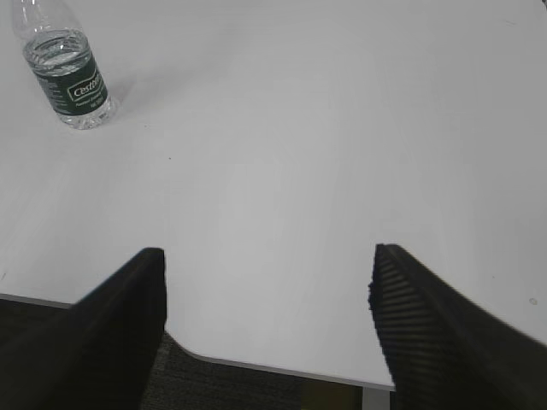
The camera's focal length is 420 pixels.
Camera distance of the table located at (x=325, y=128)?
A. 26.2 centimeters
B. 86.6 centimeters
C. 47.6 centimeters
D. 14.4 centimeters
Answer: C
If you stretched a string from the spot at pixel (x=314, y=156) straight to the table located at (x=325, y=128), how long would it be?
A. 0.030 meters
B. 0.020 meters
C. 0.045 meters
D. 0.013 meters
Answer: C
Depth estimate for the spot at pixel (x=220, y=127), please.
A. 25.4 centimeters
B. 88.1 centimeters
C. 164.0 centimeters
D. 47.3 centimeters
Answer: D
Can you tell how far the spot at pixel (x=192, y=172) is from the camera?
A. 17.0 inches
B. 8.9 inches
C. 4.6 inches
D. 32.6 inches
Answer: A
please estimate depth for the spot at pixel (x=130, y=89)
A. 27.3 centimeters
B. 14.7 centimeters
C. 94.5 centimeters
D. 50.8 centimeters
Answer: D
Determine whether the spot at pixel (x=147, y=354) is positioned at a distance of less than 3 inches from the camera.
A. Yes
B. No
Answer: B
